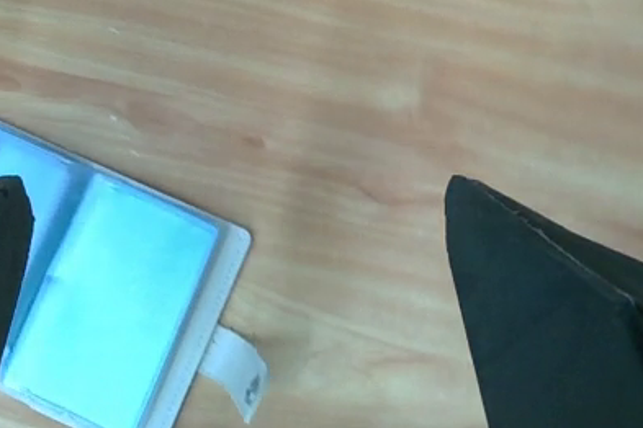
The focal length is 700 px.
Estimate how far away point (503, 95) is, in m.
0.307
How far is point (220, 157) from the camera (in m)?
0.310
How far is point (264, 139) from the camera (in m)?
0.310
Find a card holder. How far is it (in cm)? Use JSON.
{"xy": [134, 260], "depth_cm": 29.6}
